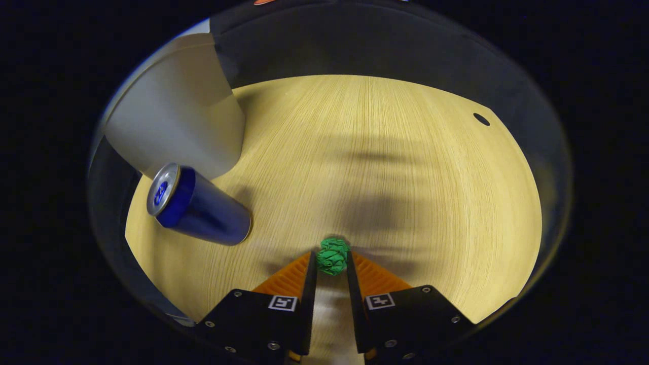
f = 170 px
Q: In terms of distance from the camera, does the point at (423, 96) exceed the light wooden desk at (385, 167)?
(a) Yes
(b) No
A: (a) Yes
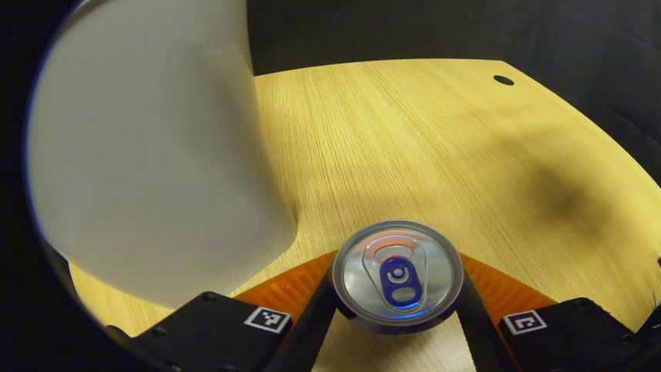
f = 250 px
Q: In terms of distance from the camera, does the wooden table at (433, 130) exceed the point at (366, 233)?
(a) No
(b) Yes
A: (b) Yes
